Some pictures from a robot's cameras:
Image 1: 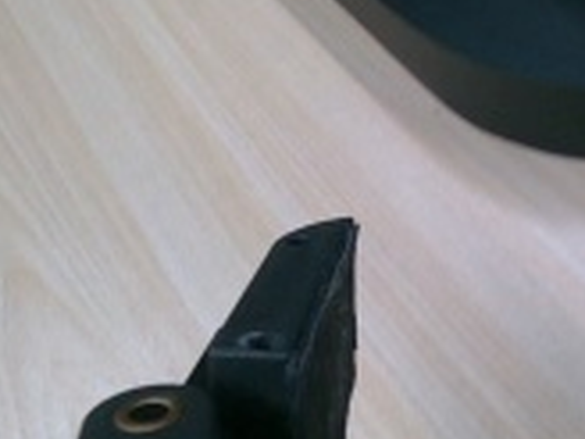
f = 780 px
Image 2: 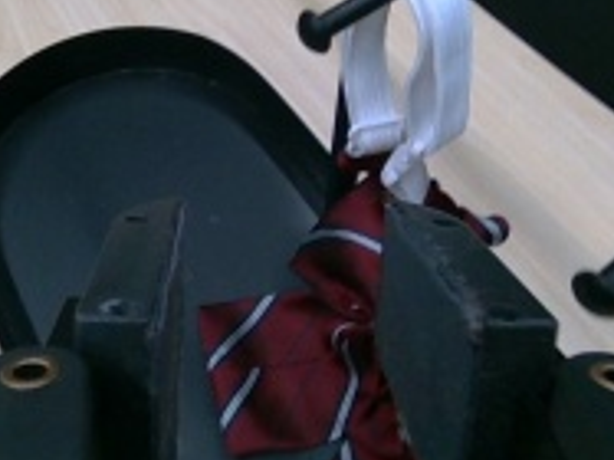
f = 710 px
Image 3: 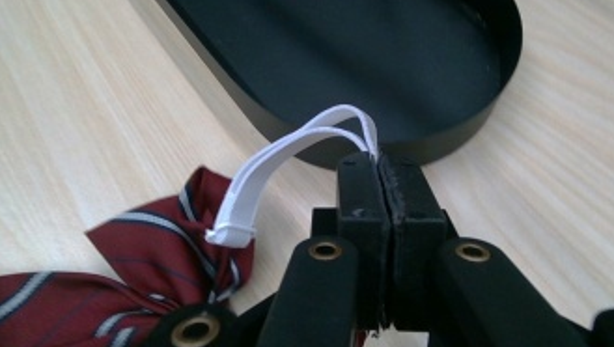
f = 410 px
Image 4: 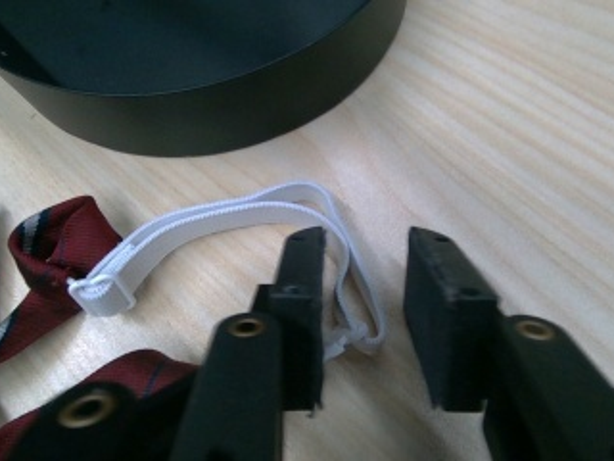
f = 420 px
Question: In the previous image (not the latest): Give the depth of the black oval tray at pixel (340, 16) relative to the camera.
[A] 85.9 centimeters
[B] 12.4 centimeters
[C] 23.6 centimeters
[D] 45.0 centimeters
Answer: C

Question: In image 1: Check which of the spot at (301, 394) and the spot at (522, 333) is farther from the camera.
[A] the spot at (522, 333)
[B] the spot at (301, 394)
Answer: A

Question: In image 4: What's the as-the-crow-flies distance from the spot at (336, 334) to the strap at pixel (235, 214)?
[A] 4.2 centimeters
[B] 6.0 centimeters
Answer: A

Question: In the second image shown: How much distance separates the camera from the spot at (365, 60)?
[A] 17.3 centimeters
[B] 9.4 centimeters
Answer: A

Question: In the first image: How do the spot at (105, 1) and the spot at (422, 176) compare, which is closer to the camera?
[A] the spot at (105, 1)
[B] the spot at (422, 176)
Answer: B

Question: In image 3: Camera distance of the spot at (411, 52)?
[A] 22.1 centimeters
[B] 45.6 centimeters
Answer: A

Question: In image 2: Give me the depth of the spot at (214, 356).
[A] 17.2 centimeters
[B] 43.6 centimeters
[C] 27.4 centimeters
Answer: C

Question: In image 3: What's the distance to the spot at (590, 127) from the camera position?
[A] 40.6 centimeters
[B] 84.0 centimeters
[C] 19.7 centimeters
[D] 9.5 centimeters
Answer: C

